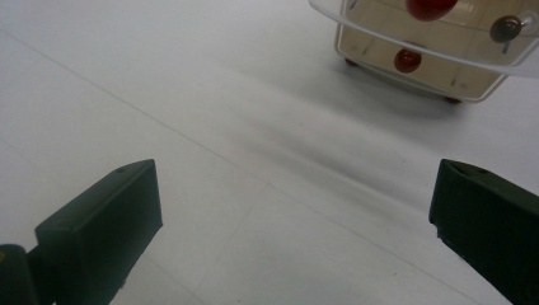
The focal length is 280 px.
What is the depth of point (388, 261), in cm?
18.4
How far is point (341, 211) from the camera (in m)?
0.20
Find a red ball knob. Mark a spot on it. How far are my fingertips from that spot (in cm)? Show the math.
Where the fingertips would meet: pixel (290, 168), depth ≈ 11.2 cm
Red ball knob: pixel (407, 61), depth ≈ 19.1 cm
Ahead = object depth - fingertip depth = 19.1 - 11.2 = 7.9 cm
Right of the fingertips ≈ 8.7 cm
Down from the fingertips ≈ -6.9 cm
Straight-line distance = √(ahead² + right² + down²) = √(7.9² + 8.7² + (-6.9)²) = 13.6 cm
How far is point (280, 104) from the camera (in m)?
0.25
